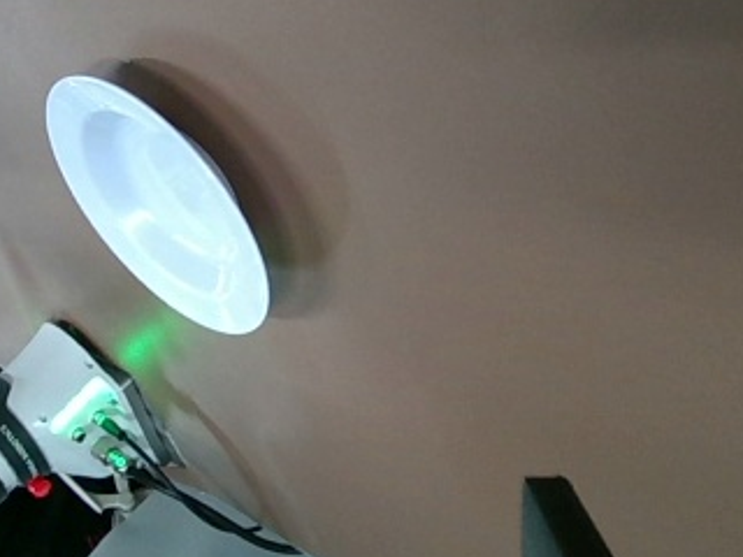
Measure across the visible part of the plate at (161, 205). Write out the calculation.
Physical span ≈ 21.5 cm
Opposite edges: (54, 86), (264, 321)
Span in the image = √((264 - 54)² + (321 - 86)²) = 315 px
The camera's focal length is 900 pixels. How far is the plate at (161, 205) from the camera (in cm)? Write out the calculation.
Distance from the camera = focal length × physical span / span in the image = 900 × 21.5 / 315 = 61.4 cm
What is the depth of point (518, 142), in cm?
40.6
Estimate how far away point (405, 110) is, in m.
0.445
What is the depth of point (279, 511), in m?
0.948
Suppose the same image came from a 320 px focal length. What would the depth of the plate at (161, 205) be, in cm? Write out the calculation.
Distance from the camera = focal length × physical span / span in the image = 320 × 21.5 / 315 = 21.8 cm
